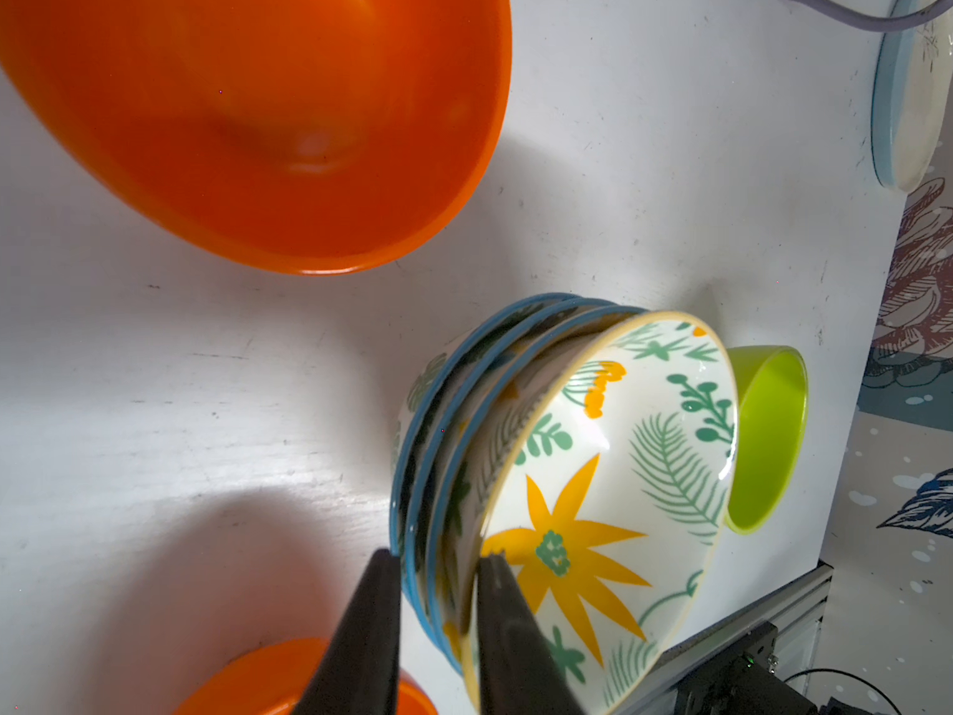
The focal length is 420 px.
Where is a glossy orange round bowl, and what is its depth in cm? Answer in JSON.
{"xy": [281, 105], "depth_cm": 13.0}
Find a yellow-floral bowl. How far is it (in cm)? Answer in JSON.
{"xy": [605, 513], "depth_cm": 17.2}
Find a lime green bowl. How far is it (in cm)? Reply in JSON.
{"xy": [768, 474], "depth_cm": 28.8}
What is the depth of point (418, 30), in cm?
12.4
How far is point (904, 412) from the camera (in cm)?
56.7
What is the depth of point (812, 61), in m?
0.340
